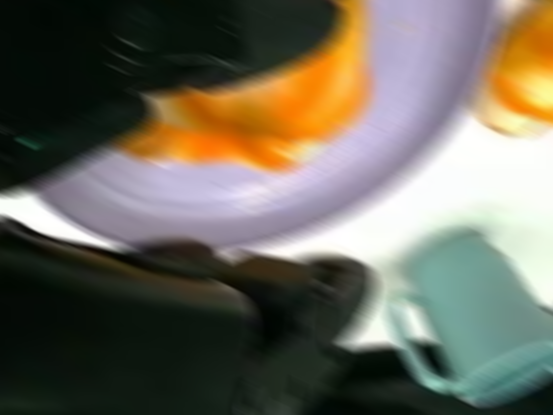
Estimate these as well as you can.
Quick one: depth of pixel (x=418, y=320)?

About 503 millimeters

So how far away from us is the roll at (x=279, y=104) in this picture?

About 193 millimeters

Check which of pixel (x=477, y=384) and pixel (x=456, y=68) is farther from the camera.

Pixel (x=477, y=384)

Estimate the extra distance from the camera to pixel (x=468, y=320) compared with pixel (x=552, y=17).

About 121 millimeters

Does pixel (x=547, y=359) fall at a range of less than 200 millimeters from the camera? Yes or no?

No

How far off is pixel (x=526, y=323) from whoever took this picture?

About 352 millimeters

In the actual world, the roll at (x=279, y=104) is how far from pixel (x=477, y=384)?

About 277 millimeters

